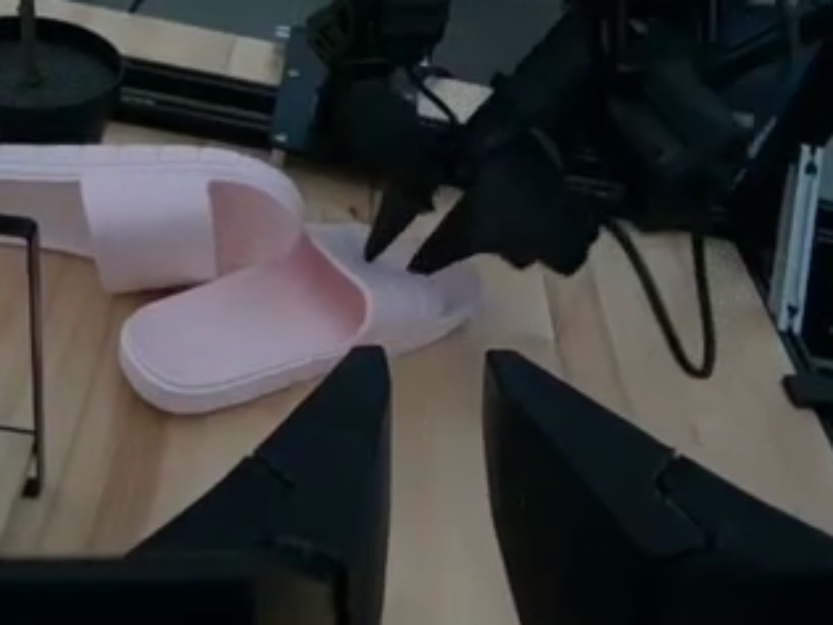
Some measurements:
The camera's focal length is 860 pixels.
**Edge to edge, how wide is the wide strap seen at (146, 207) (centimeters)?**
7.0

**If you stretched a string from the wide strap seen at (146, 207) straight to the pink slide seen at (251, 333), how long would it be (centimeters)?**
9.9

